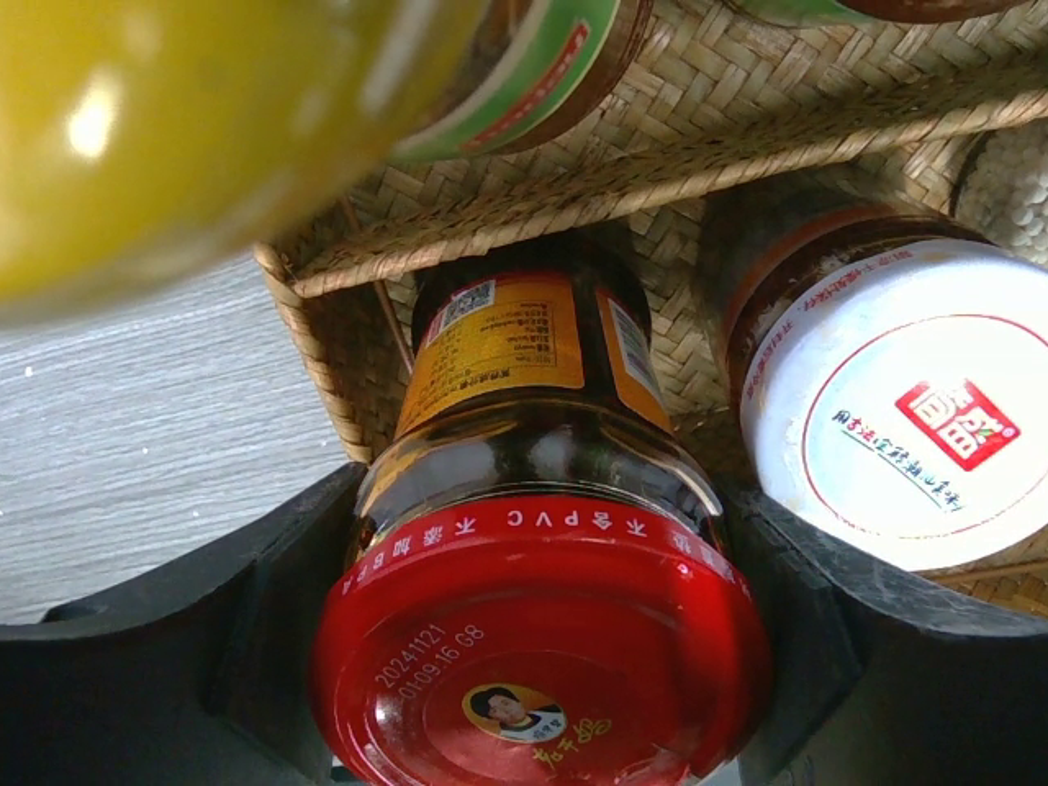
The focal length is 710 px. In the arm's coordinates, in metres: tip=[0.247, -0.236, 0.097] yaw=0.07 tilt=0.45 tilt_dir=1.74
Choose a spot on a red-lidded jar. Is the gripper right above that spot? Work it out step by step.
Red-lidded jar: at (539, 654)
Going straight down, the gripper lands at: (534, 481)
Offset right in the image ≈ 0.005 m
Offset up in the image ≈ 0.014 m (measured parallel to the ground, though from here the point appears below the landing spot)
Image right, in the arm's axes = (cos(yaw), sin(yaw)) = (cos(0.07), sin(0.07)) = (0.998, 0.070)
Image up, in the arm's axes = (-sin(yaw), cos(yaw)) = (-0.070, 0.998)
Move = offset right × image right + offset up × image up = 0.005 × (0.998, 0.070) + 0.014 × (-0.070, 0.998) = (0.004, 0.014) m
New position = tip + move = (0.247, -0.236) + (0.004, 0.014) = (0.251, -0.222) m
Length of the move = √(0.004² + 0.014²) = 0.015 m
Lined up (within 0.02 m)? 0.015 < 0.02, so yes
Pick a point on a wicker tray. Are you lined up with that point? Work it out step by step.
Wicker tray: at (747, 99)
Going straight down, the gripper lands at: (534, 481)
Offset right in the image ≈ 0.052 m
Offset up in the image ≈ 0.073 m
Image right, in the arm's axes = (cos(yaw), sin(yaw)) = (cos(0.07), sin(0.07)) = (0.998, 0.070)
Image up, in the arm's axes = (-sin(yaw), cos(yaw)) = (-0.070, 0.998)
Move = offset right × image right + offset up × image up = 0.052 × (0.998, 0.070) + 0.073 × (-0.070, 0.998) = (0.047, 0.076) m
New position = tip + move = (0.247, -0.236) + (0.047, 0.076) = (0.294, -0.160) m
Length of the move = √(0.047² + 0.076²) = 0.089 m
Lined up (within 0.02 m)? 0.089 ≥ 0.02, so no
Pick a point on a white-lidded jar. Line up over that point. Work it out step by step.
White-lidded jar: at (926, 364)
Going straight down, the gripper lands at: (534, 481)
Offset right in the image ≈ 0.066 m
Offset up in the image ≈ 0.034 m
Image right, in the arm's axes = (cos(yaw), sin(yaw)) = (cos(0.07), sin(0.07)) = (0.998, 0.070)
Image up, in the arm's axes = (-sin(yaw), cos(yaw)) = (-0.070, 0.998)
Move = offset right × image right + offset up × image up = 0.066 × (0.998, 0.070) + 0.034 × (-0.070, 0.998) = (0.063, 0.039) m
New position = tip + move = (0.247, -0.236) + (0.063, 0.039) = (0.310, -0.197) m
Length of the move = √(0.063² + 0.039²) = 0.074 m
Already lined up (within 0.02 m)? 0.074 ≥ 0.02, so no
